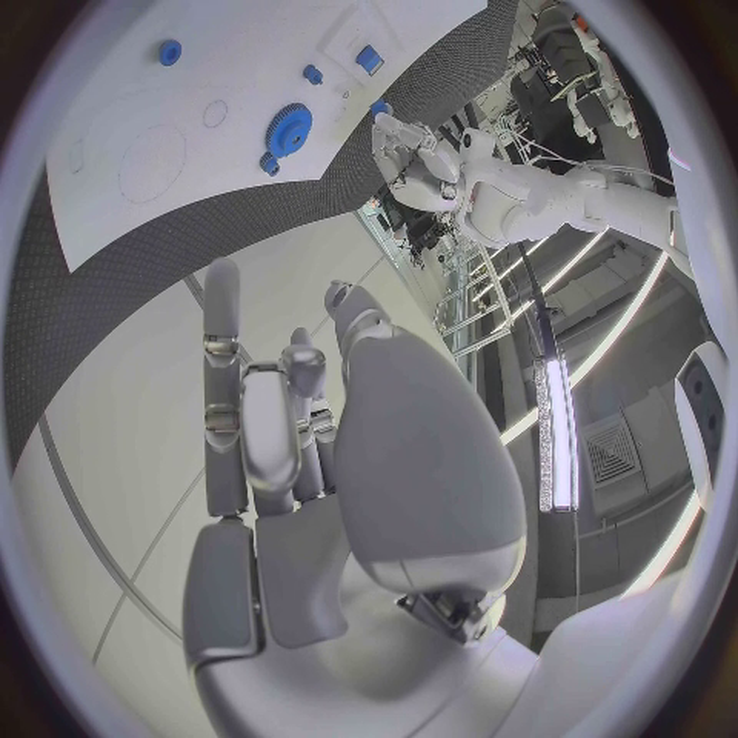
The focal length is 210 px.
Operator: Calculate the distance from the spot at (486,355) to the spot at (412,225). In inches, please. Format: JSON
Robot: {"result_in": 65.2}
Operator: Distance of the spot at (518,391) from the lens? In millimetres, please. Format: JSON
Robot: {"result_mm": 1859}
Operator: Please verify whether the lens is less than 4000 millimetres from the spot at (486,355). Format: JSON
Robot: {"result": true}
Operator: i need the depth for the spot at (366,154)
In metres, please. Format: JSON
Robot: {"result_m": 0.366}
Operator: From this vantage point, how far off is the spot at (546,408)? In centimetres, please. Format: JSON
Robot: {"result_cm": 44.7}
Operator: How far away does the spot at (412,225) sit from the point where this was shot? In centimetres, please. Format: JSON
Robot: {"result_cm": 153.5}
